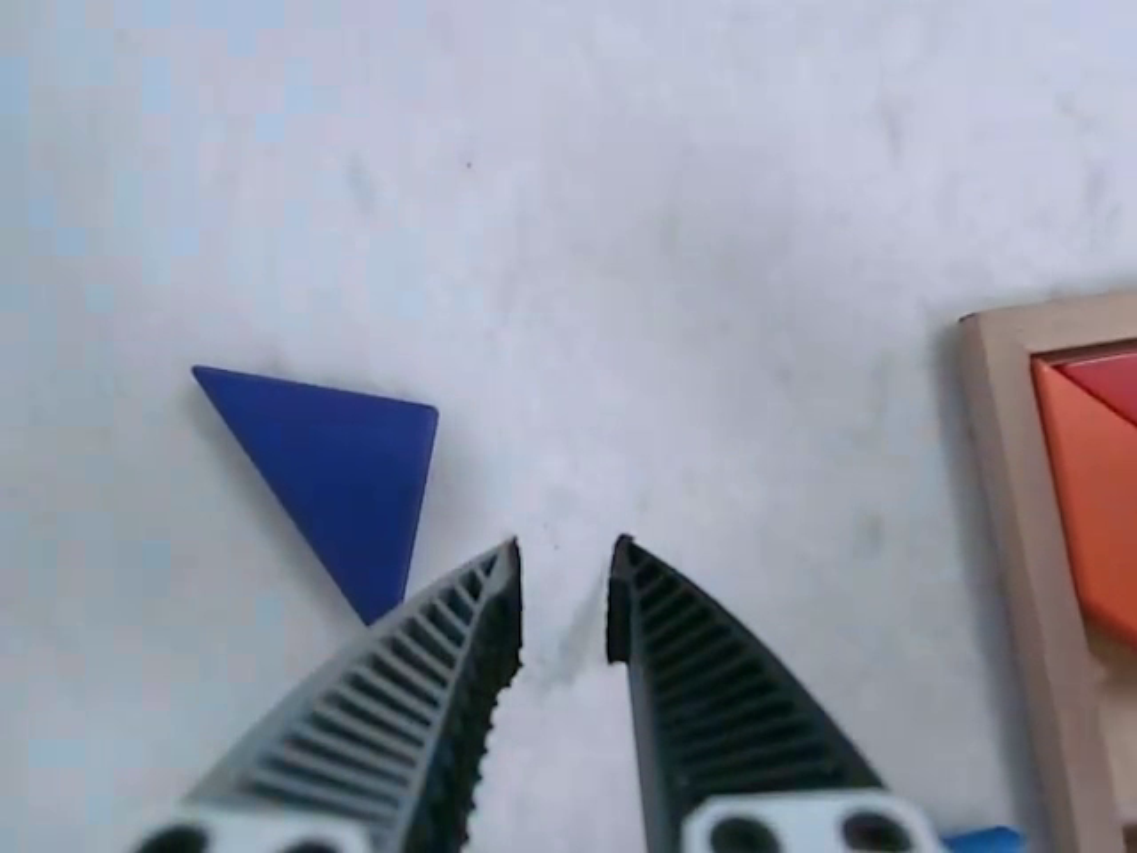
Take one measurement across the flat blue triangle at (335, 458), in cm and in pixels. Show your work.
Physical size: about 3.0 cm
Endpoints: (277, 499), (415, 403)
Size in pixels = sqrt((415 - 277)^2 + (499 - 403)^2) = 168 px
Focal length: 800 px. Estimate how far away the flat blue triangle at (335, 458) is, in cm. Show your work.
Depth = focal length * physical size / size in pixels = 800 * 3.0 / 168 = 14.3 cm
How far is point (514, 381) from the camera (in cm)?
15.7
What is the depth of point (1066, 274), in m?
0.164
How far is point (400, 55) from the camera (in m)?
0.161
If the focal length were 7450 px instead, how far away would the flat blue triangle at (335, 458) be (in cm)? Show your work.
Depth = focal length * physical size / size in pixels = 7450 * 3.0 / 168 = 133.0 cm
